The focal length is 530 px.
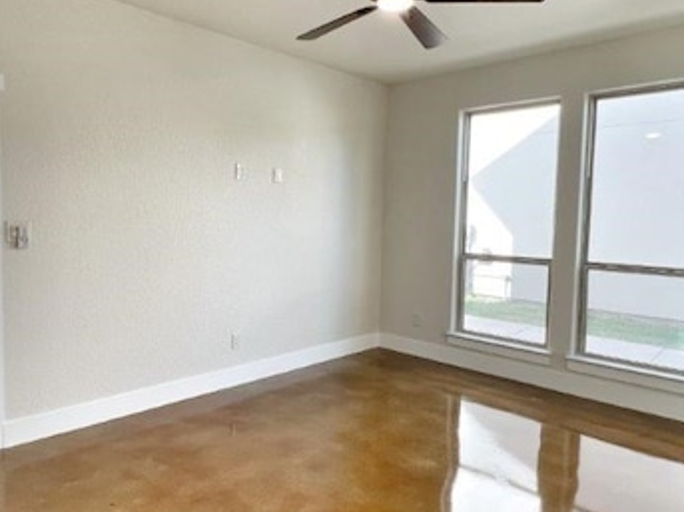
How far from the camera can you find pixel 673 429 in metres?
3.83

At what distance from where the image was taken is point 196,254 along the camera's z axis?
3961mm

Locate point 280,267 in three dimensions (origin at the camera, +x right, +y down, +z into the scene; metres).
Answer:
(-0.57, 0.10, 4.68)

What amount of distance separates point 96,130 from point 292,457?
237cm

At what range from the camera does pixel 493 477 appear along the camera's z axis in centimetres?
299

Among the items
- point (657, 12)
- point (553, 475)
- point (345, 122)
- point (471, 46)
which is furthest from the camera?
point (345, 122)

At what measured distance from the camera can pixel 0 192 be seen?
2882 mm

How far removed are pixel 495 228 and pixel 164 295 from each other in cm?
304

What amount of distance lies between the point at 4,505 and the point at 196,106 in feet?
9.03

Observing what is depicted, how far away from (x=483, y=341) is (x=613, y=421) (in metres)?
1.30

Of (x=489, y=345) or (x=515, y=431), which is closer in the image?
(x=515, y=431)

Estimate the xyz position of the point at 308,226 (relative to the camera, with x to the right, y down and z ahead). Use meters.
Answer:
(-0.34, -0.28, 4.92)

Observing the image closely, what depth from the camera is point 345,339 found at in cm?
547

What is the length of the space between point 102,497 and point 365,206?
3.73 meters

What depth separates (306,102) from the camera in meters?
4.76

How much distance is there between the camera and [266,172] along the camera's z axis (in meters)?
4.45

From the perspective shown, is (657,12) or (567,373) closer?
(657,12)

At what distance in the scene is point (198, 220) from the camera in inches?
155

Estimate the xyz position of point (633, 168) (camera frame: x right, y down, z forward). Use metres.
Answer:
(2.20, -0.67, 4.23)

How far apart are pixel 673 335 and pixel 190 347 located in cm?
360

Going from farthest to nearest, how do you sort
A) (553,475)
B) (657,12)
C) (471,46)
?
1. (471,46)
2. (657,12)
3. (553,475)

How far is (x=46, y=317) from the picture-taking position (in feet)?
10.3

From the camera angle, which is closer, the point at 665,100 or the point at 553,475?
the point at 553,475
